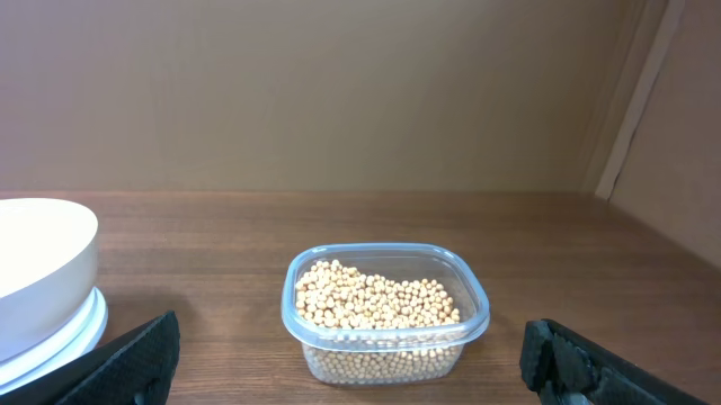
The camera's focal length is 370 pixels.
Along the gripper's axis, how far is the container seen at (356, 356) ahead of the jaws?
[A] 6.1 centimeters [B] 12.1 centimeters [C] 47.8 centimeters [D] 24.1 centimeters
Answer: [B]
